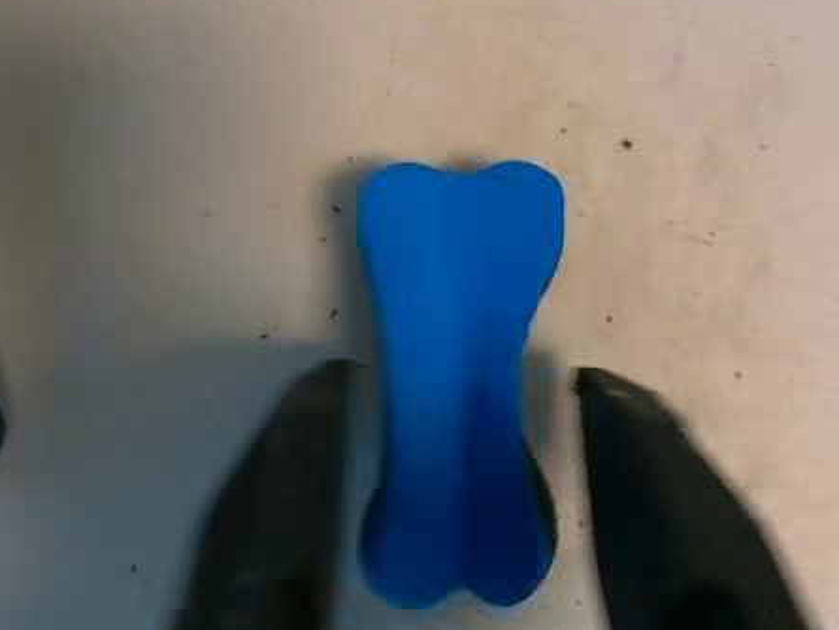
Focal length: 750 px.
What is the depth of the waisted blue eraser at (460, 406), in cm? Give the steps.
True span ≈ 7.0 cm
Edge pixels: (460, 170), (460, 591)
Span in the image = 591 - 170 = 421 px
Distance from the camera = focal length × true span / span in the image = 750 × 7.0 / 421 = 12.5 cm
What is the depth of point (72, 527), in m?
0.138
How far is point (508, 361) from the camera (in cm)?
11.5
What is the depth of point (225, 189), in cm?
13.8
